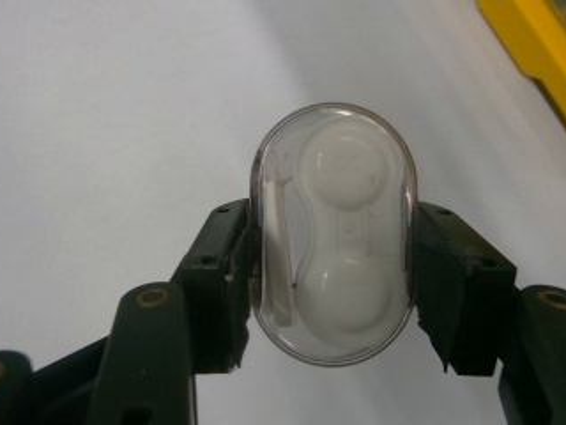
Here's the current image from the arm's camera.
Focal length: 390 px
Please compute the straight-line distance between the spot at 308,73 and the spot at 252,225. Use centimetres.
15.2 centimetres

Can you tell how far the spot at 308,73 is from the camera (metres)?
0.215 metres

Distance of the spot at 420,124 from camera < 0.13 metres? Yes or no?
No

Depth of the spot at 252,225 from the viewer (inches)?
3.5 inches

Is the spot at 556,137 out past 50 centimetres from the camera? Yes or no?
No

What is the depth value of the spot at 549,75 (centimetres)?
19.7 centimetres

